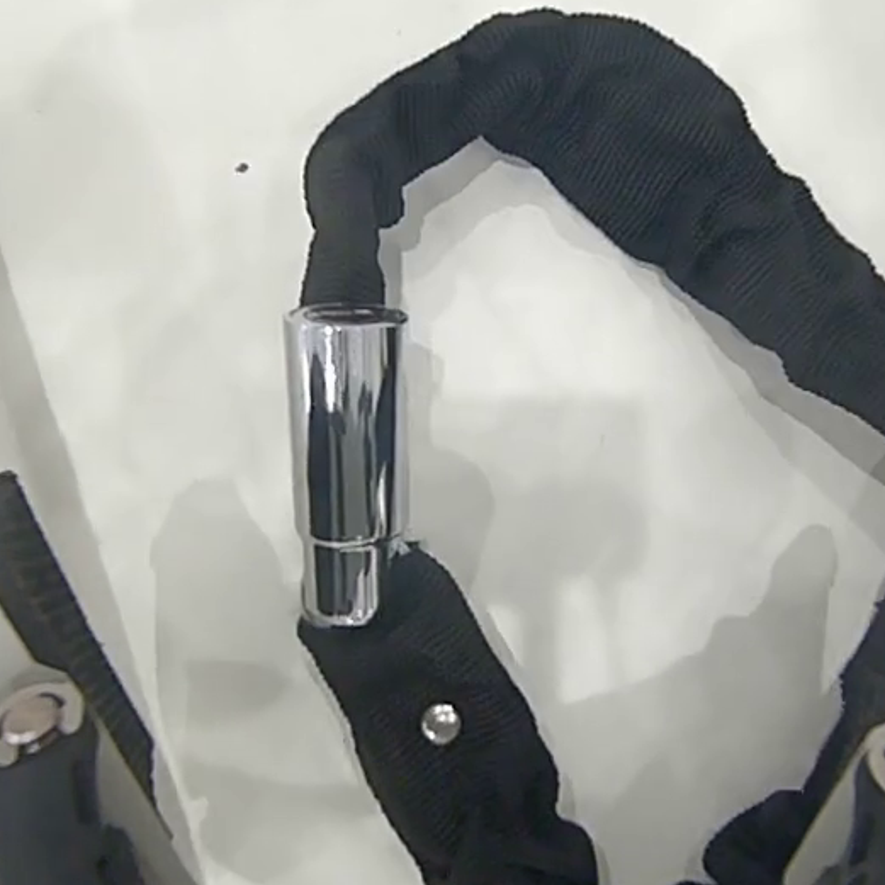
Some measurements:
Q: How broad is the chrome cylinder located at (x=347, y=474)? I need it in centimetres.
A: 1.7 cm
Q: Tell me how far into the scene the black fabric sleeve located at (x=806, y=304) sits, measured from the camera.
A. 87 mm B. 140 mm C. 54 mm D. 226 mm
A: B.
